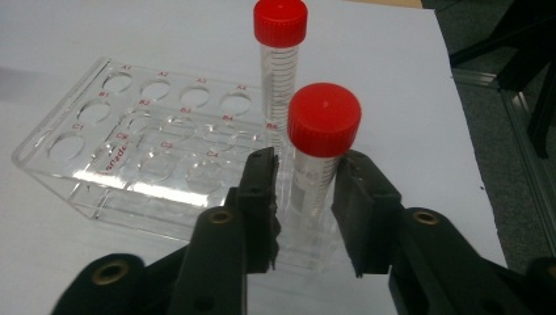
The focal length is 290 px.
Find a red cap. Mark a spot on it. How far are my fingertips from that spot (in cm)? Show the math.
Where the fingertips would meet: pixel (300, 173), depth ≈ 11.2 cm
Red cap: pixel (325, 108), depth ≈ 6.4 cm
Ahead = object depth − fingertip depth = 6.4 − 11.2 = -4.8 cm
Right of the fingertips ≈ 0.2 cm
Down from the fingertips ≈ -1.8 cm
Distance = √(ahead² + right² + down²) = √((-4.8)² + 0.2² + (-1.8)²) = 5.1 cm
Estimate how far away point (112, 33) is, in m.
0.304
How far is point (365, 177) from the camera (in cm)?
8.3
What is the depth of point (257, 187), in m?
0.079
